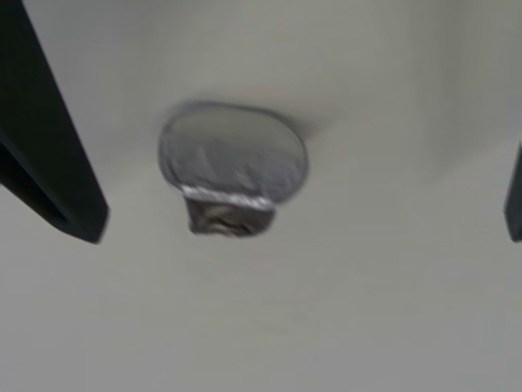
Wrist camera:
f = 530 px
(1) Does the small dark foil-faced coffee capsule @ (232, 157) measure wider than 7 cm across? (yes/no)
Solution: No
